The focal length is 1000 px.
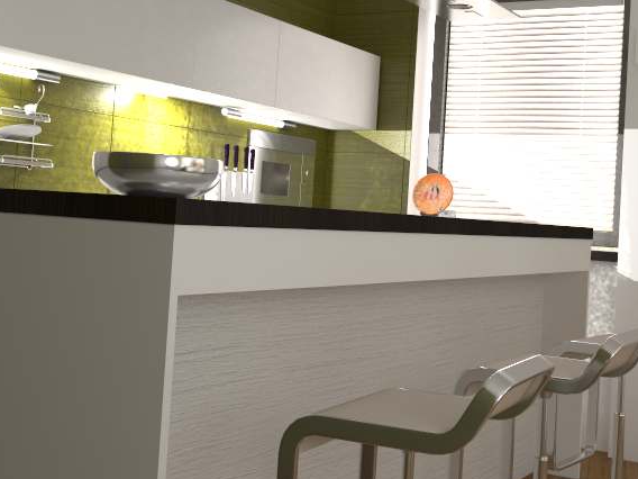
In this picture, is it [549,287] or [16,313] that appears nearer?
[16,313]

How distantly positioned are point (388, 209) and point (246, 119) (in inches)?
41.6

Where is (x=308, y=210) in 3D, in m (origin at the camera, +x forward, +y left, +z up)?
(2.41, 0.03, 0.07)

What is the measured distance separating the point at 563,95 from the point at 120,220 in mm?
3859

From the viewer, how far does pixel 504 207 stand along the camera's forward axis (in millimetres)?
5587

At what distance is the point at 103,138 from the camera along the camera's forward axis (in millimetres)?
4371

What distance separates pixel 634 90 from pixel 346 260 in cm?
288

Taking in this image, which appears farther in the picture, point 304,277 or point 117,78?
point 117,78

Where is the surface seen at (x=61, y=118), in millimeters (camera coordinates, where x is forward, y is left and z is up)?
(4152, 1066, 501)

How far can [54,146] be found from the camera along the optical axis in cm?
414

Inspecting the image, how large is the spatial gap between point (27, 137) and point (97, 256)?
2079 mm

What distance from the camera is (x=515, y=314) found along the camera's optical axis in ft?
14.1

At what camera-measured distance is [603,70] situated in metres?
5.29

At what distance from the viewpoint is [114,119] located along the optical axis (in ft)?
14.5

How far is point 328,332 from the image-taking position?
2946mm

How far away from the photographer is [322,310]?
291 centimetres

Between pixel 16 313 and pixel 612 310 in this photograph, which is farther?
pixel 612 310

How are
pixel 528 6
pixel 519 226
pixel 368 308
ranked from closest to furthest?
1. pixel 368 308
2. pixel 519 226
3. pixel 528 6

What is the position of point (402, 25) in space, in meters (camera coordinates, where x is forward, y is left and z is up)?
(5.72, -0.49, 1.24)

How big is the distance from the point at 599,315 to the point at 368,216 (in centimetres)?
281

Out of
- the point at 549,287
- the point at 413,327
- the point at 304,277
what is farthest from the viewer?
the point at 549,287

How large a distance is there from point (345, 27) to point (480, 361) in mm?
2666

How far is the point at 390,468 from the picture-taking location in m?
3.35
